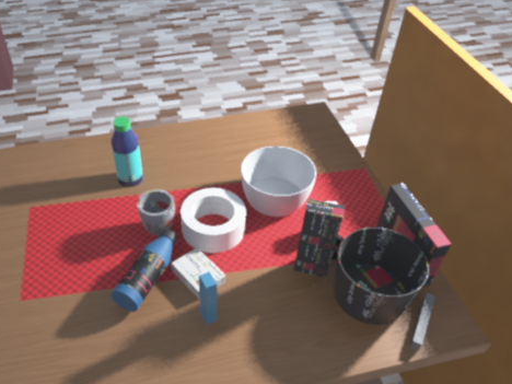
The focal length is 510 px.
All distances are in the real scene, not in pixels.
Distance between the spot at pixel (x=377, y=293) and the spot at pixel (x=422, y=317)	7.8 cm
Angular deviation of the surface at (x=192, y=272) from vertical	89 degrees
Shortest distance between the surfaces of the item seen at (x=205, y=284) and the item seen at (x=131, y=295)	8.4 cm
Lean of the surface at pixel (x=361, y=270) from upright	90 degrees
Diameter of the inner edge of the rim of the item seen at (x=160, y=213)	5.4 cm
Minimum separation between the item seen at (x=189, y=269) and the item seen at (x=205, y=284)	2.2 cm
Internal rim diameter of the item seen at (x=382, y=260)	13.0 cm
